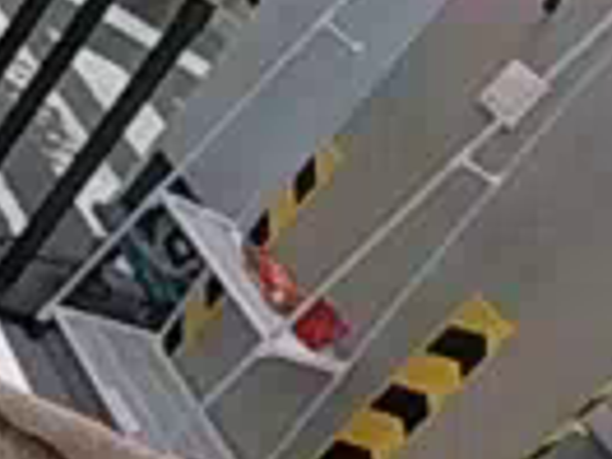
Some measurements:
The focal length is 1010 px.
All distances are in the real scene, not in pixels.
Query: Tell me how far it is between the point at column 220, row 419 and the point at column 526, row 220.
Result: Roughly 0.93 m.
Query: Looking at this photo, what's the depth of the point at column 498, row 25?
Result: Roughly 2.46 m.
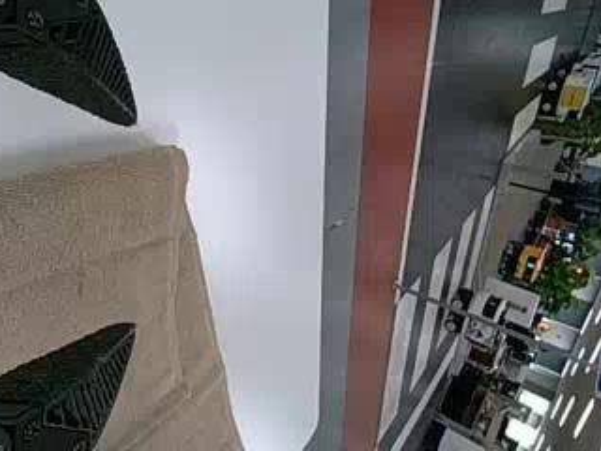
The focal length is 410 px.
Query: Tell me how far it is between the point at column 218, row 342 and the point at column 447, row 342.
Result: Roughly 7.37 m.
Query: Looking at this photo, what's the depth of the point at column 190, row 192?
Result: Roughly 0.40 m.
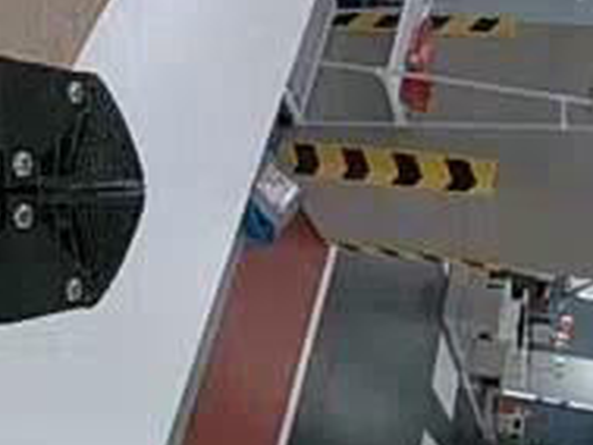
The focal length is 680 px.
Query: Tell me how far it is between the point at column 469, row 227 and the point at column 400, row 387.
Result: Roughly 2.99 m.
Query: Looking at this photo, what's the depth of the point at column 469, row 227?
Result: Roughly 2.61 m.
